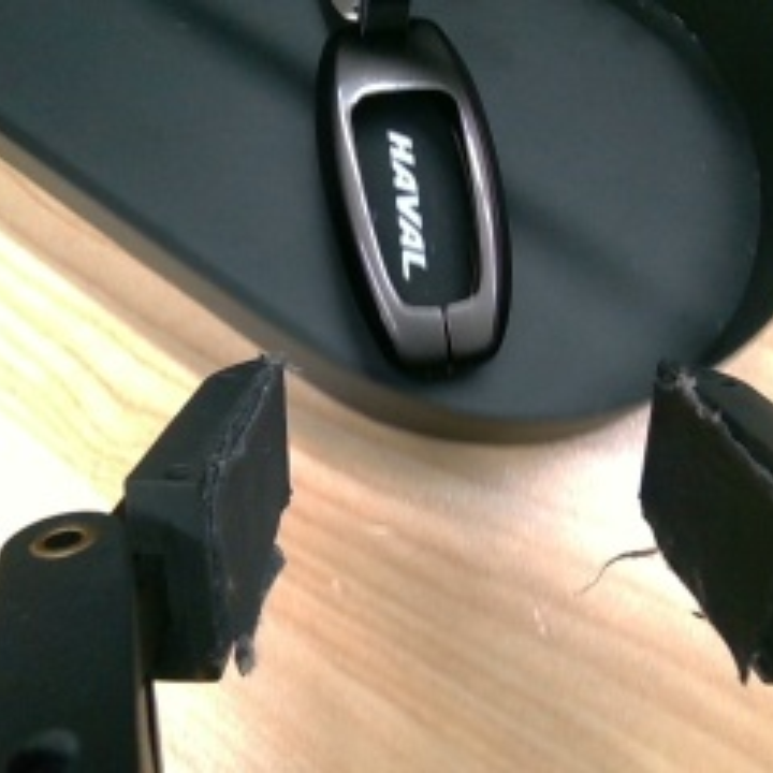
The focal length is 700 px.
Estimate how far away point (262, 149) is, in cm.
18.0
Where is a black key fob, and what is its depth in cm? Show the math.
Location: (410, 162)
Edges: (336, 212), (497, 179)
Apparent size = √((497 - 336)² + (212 - 179)²) = 164 px
Physical size ≈ 3.9 cm
Depth = focal length × physical size / apparent size = 700 × 3.9 / 164 = 16.6 cm
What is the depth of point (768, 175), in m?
0.189
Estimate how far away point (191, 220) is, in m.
0.174
